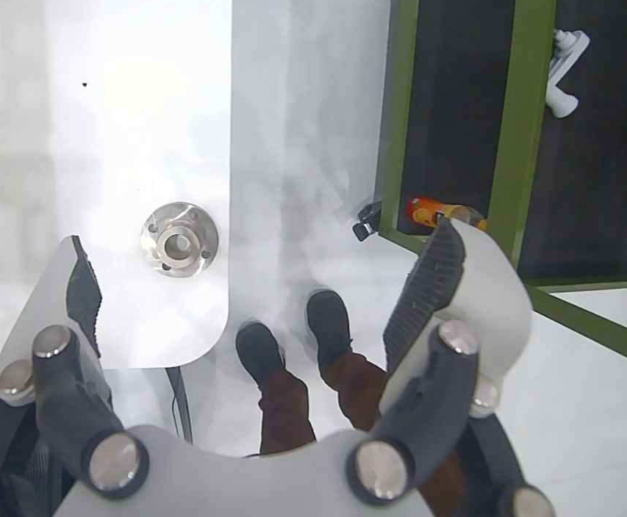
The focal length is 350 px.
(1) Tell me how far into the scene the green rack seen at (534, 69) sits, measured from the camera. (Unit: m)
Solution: Around 0.459 m.
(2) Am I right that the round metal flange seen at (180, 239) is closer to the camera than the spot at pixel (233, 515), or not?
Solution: No.
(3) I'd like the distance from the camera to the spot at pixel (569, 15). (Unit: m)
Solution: Around 0.480 m.
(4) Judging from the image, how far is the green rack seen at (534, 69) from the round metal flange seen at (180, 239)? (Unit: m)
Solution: Around 0.496 m.
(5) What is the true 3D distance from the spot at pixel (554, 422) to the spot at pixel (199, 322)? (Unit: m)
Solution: Around 1.552 m.
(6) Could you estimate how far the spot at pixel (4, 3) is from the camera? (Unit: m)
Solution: Around 0.173 m.
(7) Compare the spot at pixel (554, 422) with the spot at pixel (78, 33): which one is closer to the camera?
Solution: The spot at pixel (78, 33).
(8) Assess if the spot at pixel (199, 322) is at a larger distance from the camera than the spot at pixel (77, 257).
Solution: Yes.
